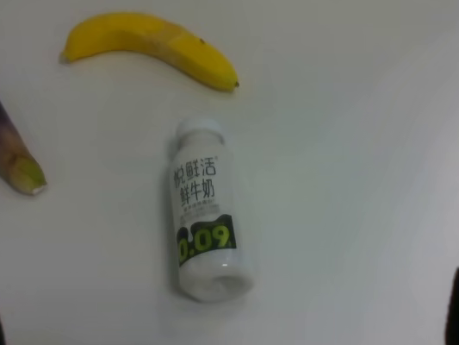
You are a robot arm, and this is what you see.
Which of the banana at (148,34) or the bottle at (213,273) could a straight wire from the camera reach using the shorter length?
the bottle
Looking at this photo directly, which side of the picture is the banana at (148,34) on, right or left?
left
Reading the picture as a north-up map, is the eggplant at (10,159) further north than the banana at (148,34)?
no
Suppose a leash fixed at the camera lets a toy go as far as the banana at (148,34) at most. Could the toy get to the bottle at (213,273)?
yes
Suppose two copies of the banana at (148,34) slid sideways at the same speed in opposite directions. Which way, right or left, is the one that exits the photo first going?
left
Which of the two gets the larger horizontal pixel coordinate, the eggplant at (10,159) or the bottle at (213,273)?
the bottle
